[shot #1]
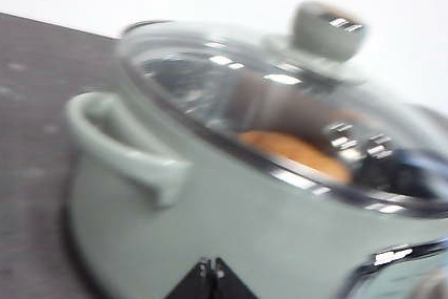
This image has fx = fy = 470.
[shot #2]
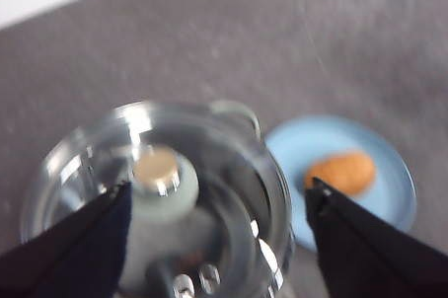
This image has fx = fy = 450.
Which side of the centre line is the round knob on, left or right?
left
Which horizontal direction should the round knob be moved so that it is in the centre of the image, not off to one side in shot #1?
left
